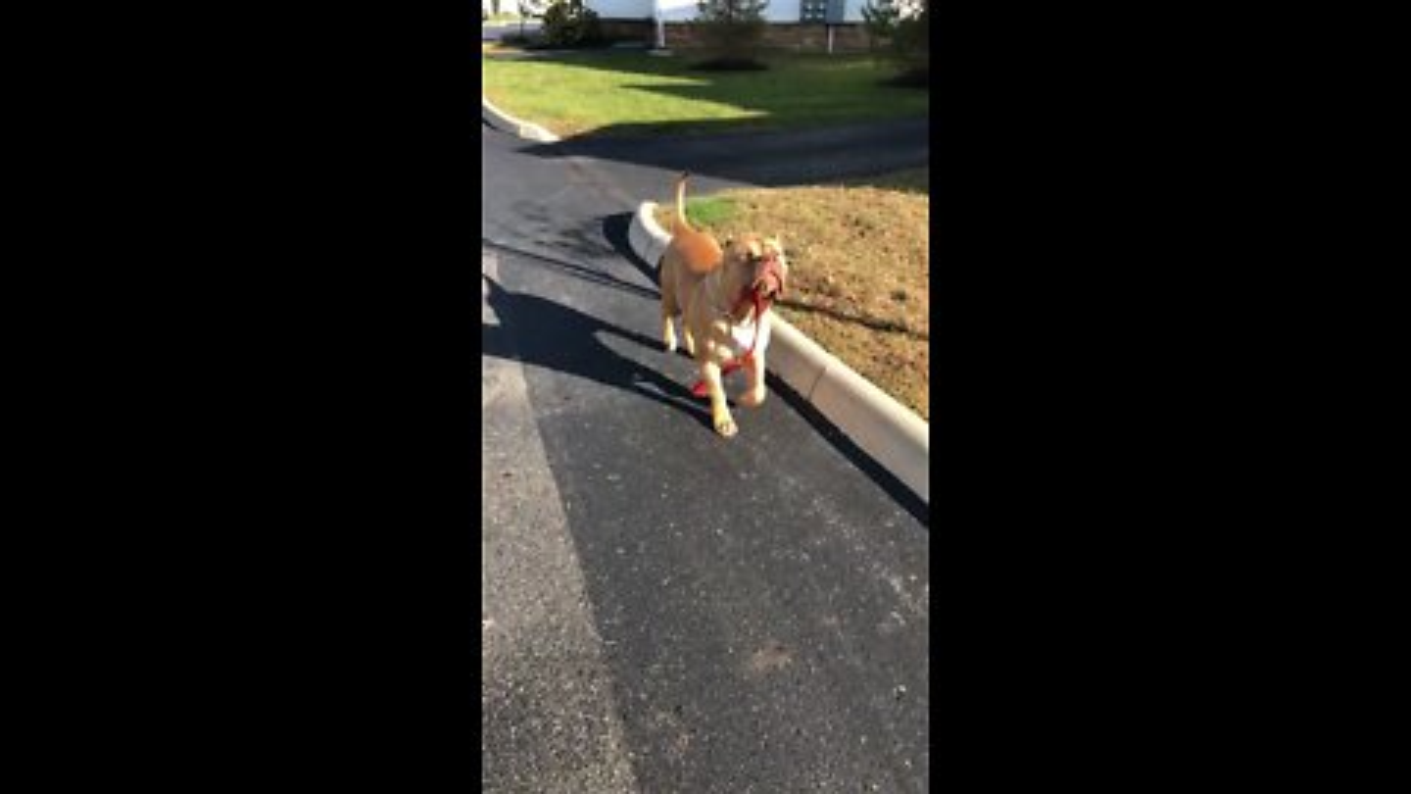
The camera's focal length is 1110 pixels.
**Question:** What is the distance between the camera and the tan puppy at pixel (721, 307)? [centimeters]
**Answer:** The tan puppy at pixel (721, 307) lies at roughly 299.1cm from the camera.

